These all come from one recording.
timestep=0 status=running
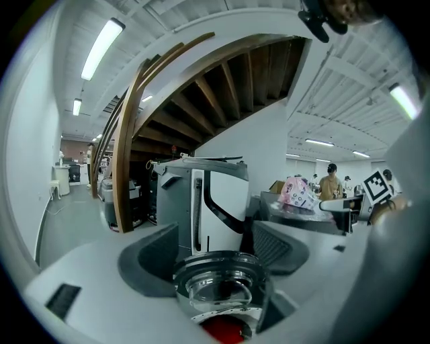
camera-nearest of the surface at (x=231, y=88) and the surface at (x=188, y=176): surface at (x=188, y=176)
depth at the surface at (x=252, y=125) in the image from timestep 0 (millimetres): 1660
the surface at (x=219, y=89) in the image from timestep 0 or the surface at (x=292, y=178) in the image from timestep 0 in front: surface at (x=292, y=178) in the image from timestep 0
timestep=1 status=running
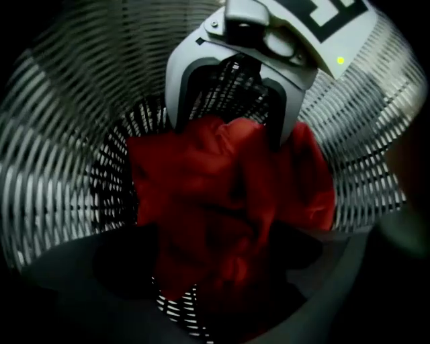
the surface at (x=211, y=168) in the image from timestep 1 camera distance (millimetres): 117
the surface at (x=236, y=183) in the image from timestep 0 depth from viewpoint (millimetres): 591
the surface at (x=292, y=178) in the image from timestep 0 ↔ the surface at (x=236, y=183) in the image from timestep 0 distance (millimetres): 376
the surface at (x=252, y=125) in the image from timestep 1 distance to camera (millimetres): 140
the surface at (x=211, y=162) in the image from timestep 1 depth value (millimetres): 118
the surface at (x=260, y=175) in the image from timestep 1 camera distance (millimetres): 111
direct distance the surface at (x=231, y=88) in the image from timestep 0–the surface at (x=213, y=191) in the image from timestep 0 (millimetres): 1149
